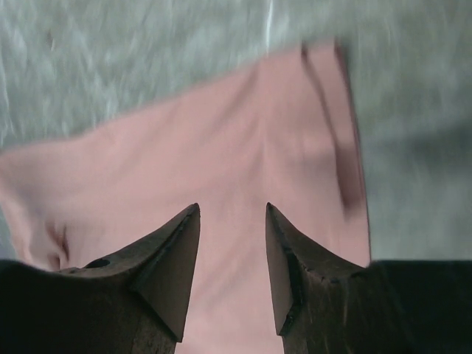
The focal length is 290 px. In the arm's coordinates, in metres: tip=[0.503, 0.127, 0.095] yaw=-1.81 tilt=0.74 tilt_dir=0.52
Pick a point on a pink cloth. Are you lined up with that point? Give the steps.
Pink cloth: at (259, 136)
Where the gripper would land if it went straight down: (284, 174)
Gap right in the picture ≈ -0.020 m
Gap up in the picture ≈ 0.025 m
Picture right, in the arm's axes = (cos(yaw), sin(yaw)) = (cos(-1.81), sin(-1.81)) = (-0.237, -0.972)
Picture up, in the arm's axes = (-sin(yaw), cos(yaw)) = (0.972, -0.237)
Move = gap right × picture right + gap up × picture up = -0.020 × (-0.237, -0.972) + 0.025 × (0.972, -0.237) = (0.029, 0.014) m
Target = tip + move = (0.503, 0.127) + (0.029, 0.014) = (0.532, 0.141) m
Distance to move = √(0.029² + 0.014²) = 0.032 m
Lined up (within 0.02 m)? 0.032 ≥ 0.02, so no
